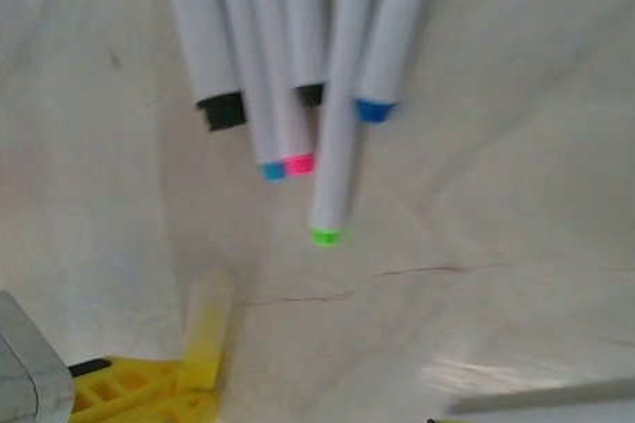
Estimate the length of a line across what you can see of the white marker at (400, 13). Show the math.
Real size ≈ 1.0 cm
Edges: (376, 7), (420, 19)
Size in pixels = sqrt((420 - 376)^2 + (19 - 7)^2) = 46 px
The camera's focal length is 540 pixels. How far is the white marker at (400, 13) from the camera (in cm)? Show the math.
Distance from the camera = focal length * real size / size in pixels = 540 * 1.0 / 46 = 11.7 cm
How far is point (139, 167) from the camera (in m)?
0.22
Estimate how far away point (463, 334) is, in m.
0.14
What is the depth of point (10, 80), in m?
0.27
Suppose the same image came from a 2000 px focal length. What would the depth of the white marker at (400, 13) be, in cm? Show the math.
Distance from the camera = focal length * real size / size in pixels = 2000 * 1.0 / 46 = 43.5 cm
